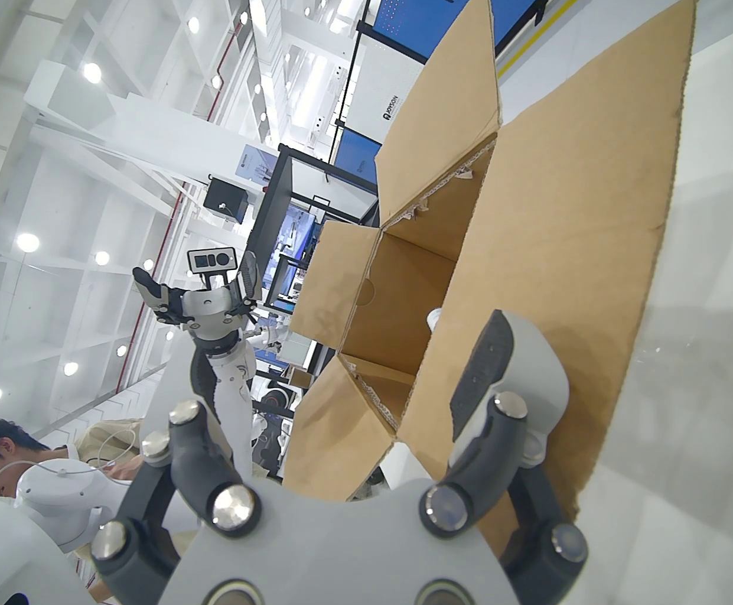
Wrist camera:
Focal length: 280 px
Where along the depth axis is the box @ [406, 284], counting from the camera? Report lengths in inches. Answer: I'd estimate 19.8 inches.
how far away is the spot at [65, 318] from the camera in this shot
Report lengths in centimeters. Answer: Somewhere near 361.4 centimeters.
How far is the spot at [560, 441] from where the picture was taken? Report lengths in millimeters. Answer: About 105 millimeters from the camera.
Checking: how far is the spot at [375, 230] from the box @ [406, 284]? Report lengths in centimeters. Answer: About 11.0 centimeters, straight-line.
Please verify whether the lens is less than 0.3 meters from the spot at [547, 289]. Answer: yes
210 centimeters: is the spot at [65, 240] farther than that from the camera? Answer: yes
